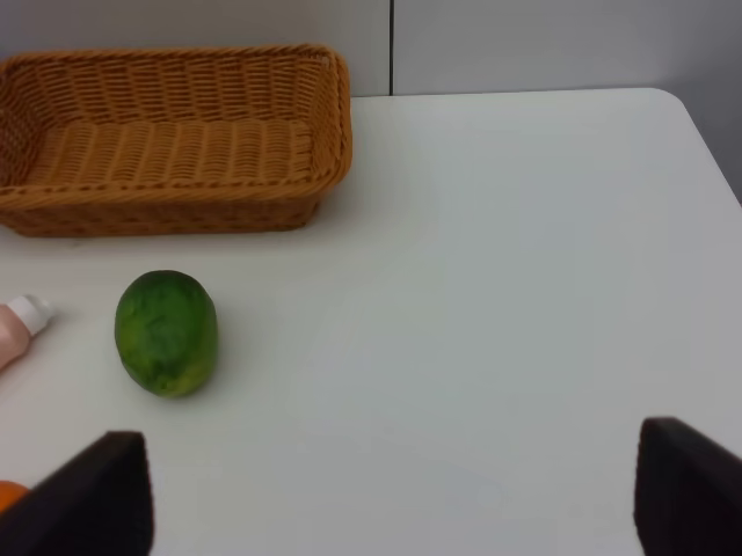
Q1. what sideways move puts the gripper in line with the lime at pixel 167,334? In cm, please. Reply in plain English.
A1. Around 12.3 centimeters left.

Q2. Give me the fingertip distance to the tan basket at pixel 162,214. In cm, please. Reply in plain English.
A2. 43.4 centimeters, roughly.

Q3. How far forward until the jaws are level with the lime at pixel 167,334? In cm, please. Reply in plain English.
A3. Around 27.2 centimeters to go.

